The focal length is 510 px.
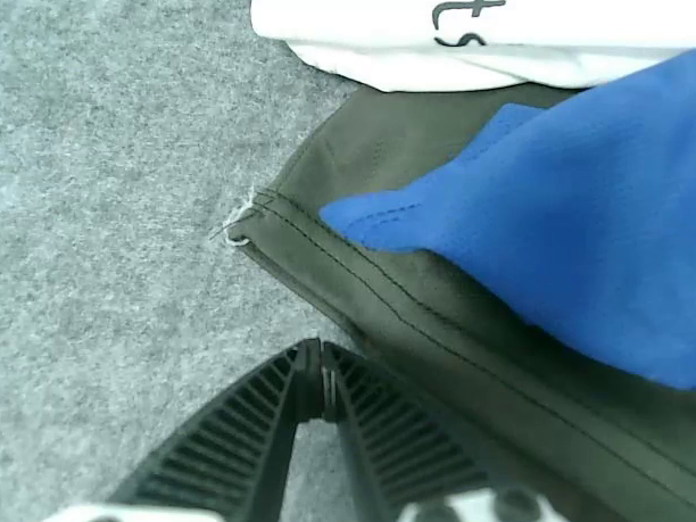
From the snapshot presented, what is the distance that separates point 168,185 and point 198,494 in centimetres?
11.6

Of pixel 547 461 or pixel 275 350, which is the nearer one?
pixel 547 461

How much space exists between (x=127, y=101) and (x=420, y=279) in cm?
12.2

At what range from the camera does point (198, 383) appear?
0.15 meters

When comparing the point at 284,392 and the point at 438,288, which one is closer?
the point at 284,392

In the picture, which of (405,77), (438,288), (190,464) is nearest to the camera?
(190,464)

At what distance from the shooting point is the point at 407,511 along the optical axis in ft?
0.25

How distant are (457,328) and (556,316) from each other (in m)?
0.03

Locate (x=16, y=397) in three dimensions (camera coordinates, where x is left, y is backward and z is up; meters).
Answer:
(0.098, -0.152, -0.040)

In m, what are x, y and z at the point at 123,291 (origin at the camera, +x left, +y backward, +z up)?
(0.070, -0.161, -0.010)

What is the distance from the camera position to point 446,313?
0.14m

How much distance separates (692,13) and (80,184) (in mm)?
180

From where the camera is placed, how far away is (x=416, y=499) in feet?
0.26

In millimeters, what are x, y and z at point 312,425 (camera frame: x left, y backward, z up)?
(10, -149, -48)

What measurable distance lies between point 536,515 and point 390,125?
0.402 feet

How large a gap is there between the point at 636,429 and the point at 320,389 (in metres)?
0.08

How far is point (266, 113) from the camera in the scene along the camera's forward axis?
18.1cm

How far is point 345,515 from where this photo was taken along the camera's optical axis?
142mm

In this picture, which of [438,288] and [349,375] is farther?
[438,288]

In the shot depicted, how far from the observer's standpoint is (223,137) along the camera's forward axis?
0.584 ft

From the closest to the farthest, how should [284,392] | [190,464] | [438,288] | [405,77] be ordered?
1. [190,464]
2. [284,392]
3. [438,288]
4. [405,77]

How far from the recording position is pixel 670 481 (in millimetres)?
117

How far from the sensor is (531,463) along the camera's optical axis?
0.13 m
